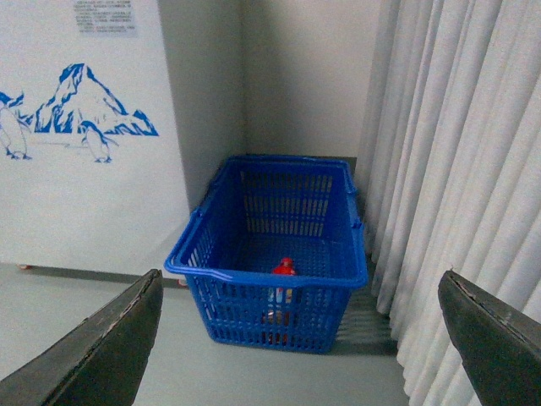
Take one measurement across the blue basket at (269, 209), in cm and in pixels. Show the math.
Real size ≈ 34.1 cm
Edge pixels: (175, 245), (364, 258)
Size in pixels = √((364 − 175)² + (258 − 245)²) = 189 px
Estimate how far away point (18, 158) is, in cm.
65.6
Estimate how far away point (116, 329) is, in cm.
7.5
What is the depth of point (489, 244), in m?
0.379
